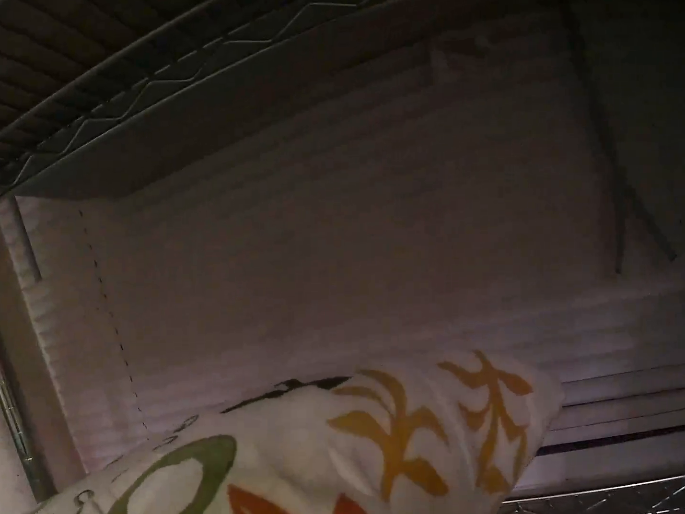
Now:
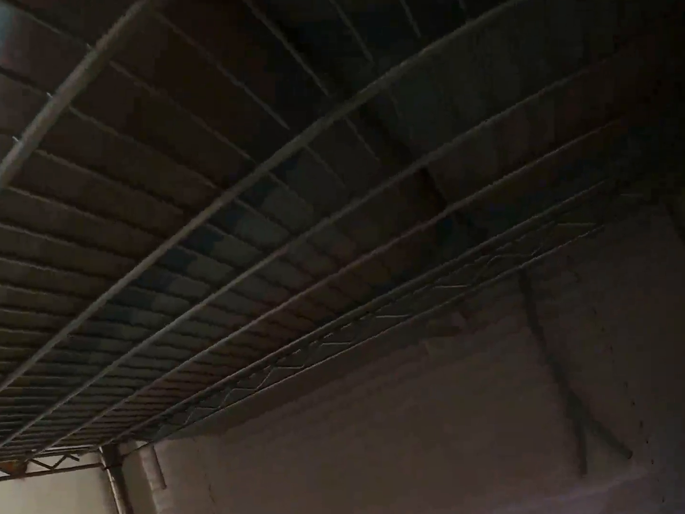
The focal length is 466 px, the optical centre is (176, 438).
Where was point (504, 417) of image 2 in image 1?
[530, 180]
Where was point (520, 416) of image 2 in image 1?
[551, 182]
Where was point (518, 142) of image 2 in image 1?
out of view
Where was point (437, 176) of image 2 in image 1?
out of view
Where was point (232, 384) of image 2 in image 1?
[151, 64]
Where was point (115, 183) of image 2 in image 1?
out of view
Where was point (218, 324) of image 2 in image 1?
out of view
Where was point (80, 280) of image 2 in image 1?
out of view
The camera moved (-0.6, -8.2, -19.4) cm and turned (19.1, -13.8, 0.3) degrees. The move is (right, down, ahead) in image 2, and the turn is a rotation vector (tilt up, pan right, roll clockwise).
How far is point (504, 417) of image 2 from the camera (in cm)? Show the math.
Same point in image 1: (530, 180)
Lens distortion: too large to triangulate
Depth ≈ 49.6 cm
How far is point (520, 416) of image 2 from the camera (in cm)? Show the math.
Same point in image 1: (551, 182)
Lens distortion: too large to triangulate
Depth ≈ 48.4 cm
